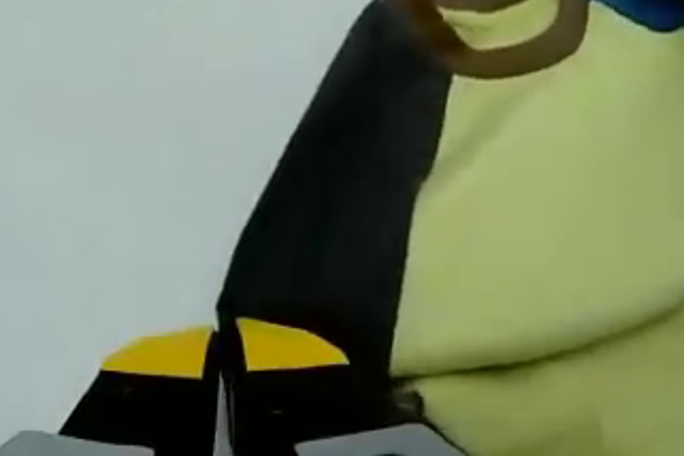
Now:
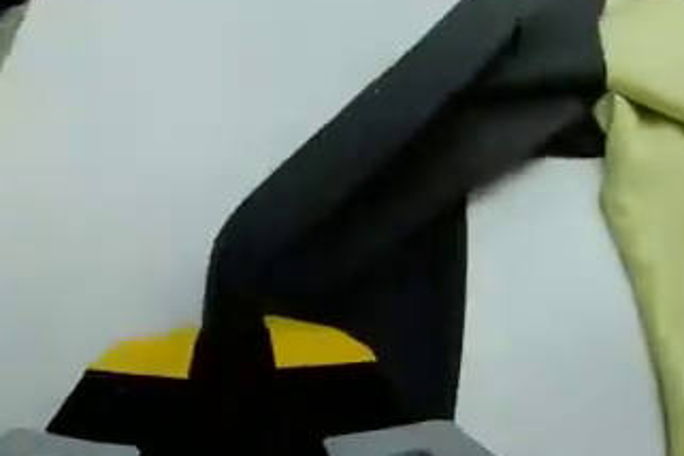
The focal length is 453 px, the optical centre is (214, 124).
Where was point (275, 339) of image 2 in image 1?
on the gripper
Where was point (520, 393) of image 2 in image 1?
out of view
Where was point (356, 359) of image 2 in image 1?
on the gripper
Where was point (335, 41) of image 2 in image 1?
out of view
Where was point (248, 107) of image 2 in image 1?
out of view
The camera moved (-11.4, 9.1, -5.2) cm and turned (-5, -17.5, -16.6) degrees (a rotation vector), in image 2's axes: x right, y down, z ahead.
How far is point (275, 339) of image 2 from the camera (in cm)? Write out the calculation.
Same point in image 1: it moves with the camera, so can't triangulate
Depth ≈ 9.4 cm
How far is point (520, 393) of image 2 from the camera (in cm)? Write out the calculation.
Same point in image 1: out of view, so can't triangulate
Depth ≈ 10.2 cm
